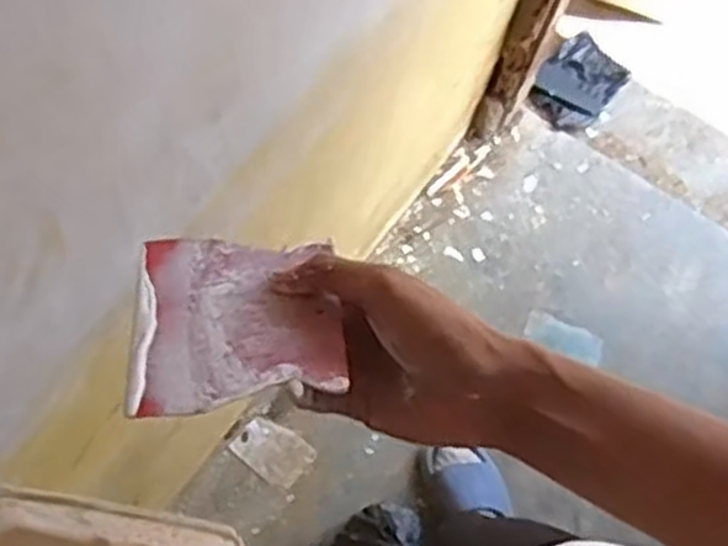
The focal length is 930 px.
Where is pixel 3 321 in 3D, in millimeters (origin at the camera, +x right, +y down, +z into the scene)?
(-236, 31, 578)

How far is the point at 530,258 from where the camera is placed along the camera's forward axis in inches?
66.88

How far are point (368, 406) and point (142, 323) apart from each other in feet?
0.399

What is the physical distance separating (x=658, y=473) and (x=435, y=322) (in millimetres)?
121

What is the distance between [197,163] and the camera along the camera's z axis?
71.5 cm

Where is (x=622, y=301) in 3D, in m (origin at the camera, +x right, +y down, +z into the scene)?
(0.444, 0.054, 1.711)

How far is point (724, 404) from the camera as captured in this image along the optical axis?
1.685 m

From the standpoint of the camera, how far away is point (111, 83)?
0.525 metres

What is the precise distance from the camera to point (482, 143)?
1.746m

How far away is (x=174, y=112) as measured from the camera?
2.064 ft

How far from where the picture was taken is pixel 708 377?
1.688 metres

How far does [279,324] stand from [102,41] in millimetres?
185

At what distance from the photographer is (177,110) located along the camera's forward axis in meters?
0.632

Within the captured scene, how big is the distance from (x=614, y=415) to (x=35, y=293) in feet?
1.214

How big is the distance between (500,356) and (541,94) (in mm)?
1509

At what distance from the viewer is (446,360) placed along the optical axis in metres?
0.441

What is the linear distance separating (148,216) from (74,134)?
0.172 metres

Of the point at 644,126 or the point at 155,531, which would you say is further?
the point at 644,126

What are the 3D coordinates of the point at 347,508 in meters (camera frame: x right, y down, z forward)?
(-0.031, 0.379, 1.481)
